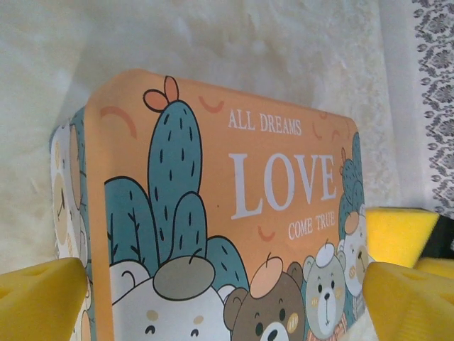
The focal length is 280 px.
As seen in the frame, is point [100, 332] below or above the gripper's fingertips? below
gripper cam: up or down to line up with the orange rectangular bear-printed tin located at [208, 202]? up
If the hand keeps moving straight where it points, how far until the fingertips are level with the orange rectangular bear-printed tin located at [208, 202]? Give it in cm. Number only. 1
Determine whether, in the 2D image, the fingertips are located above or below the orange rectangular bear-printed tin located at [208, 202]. below
